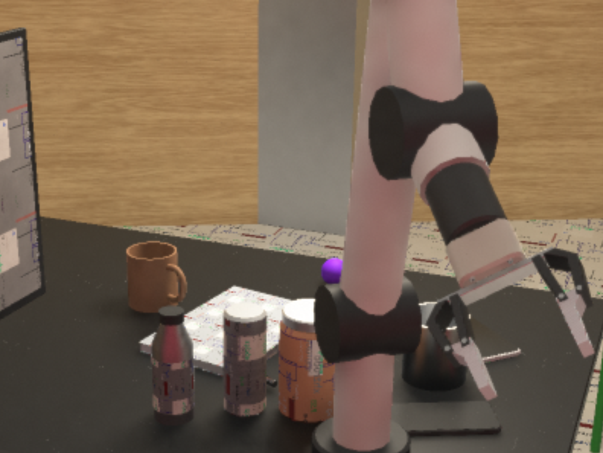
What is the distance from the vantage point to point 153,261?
1.619 m

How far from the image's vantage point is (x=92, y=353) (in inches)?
59.64

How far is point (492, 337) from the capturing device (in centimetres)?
156.6

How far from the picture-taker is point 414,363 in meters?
1.429

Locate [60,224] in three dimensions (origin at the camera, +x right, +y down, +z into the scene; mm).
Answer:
(-436, -3, 2003)

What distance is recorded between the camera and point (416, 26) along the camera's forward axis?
989 millimetres

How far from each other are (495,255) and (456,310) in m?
0.056

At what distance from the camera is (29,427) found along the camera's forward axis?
1321 mm

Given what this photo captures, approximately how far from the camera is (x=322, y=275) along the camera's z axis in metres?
1.749

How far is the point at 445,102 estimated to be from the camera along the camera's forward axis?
3.289ft

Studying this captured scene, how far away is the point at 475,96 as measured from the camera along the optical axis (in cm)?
101.5

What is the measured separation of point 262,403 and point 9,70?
19.38 inches

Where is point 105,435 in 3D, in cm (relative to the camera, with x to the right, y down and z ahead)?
(-23.3, 24.8, 130.8)

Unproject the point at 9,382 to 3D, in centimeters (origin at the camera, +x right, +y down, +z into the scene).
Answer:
(-37.9, 20.2, 143.0)
